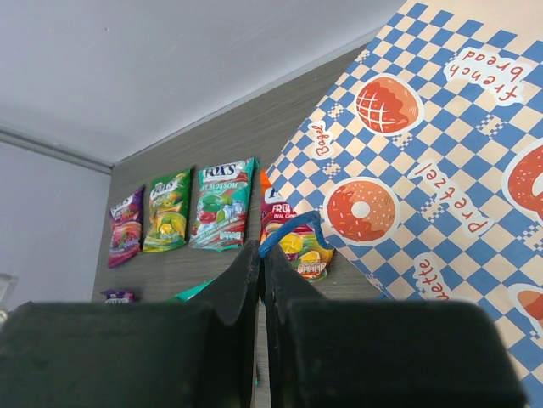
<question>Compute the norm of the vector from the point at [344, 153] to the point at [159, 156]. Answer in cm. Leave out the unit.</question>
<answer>63.1</answer>
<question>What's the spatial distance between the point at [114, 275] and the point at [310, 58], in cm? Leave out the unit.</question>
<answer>63.9</answer>
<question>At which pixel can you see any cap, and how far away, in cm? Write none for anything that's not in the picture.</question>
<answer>none</answer>
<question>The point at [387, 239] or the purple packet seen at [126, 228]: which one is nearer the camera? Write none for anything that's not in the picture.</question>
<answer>point at [387, 239]</answer>
